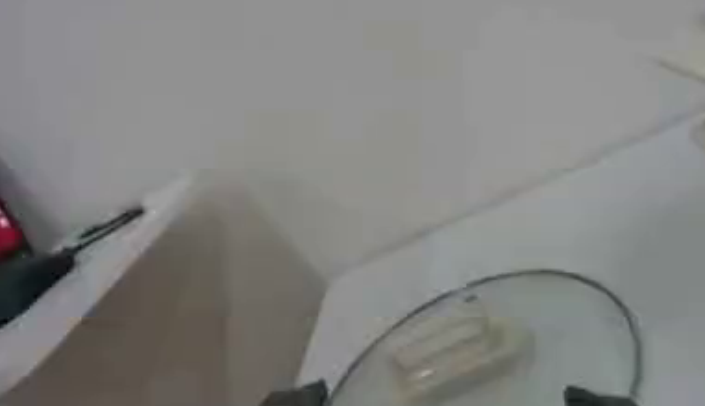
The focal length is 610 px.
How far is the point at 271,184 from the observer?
80.2 centimetres

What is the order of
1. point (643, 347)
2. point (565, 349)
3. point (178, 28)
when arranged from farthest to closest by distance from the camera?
1. point (178, 28)
2. point (565, 349)
3. point (643, 347)

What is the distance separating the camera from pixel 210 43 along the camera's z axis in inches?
29.25

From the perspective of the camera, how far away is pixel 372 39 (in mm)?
705

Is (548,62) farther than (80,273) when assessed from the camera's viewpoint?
Yes

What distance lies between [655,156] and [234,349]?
0.64m

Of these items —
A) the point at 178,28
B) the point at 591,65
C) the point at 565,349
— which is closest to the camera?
the point at 565,349

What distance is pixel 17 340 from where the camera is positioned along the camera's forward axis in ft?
1.65

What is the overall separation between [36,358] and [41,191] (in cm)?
45.3

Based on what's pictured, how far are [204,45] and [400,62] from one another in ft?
0.75

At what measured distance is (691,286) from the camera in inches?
17.38

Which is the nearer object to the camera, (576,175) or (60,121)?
(576,175)

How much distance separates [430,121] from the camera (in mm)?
729

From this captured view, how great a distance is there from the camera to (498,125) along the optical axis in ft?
2.35

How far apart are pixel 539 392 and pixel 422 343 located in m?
0.10

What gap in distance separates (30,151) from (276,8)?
0.39 meters

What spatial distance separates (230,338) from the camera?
36.06 inches

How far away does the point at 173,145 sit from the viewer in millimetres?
803

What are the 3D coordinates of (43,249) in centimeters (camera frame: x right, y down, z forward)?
(-42.6, 6.6, 89.3)

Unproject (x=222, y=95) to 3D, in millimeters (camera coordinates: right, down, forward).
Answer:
(-153, -128, 765)

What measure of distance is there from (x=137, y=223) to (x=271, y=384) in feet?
1.23

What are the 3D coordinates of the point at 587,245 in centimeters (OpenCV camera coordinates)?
(22.6, 4.1, 56.4)

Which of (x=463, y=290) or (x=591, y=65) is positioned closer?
(x=463, y=290)
